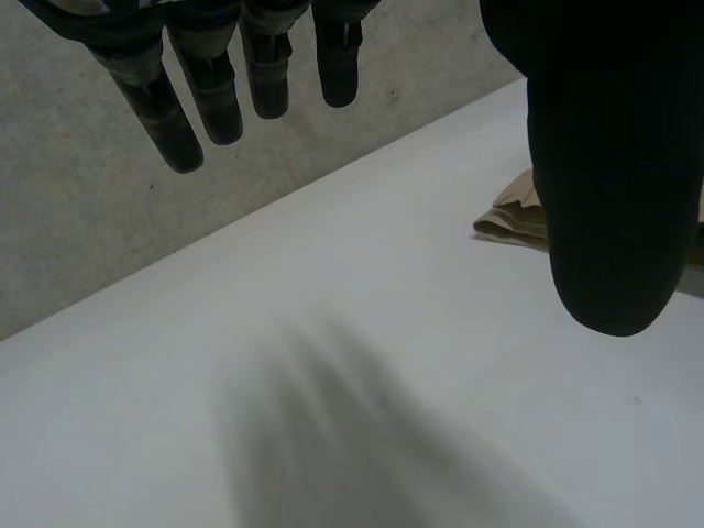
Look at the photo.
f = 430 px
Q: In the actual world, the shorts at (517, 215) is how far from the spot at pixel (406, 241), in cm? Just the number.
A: 10.1
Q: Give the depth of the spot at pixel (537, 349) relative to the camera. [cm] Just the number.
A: 21.9
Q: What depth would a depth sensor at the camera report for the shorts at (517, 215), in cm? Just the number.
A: 31.0
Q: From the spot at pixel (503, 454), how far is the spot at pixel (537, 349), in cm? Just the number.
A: 6.4
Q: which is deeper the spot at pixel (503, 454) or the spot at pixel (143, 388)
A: spot at pixel (143, 388)
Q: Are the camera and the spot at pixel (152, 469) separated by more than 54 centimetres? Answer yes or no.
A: No
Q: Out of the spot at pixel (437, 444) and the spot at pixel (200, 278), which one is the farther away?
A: spot at pixel (200, 278)
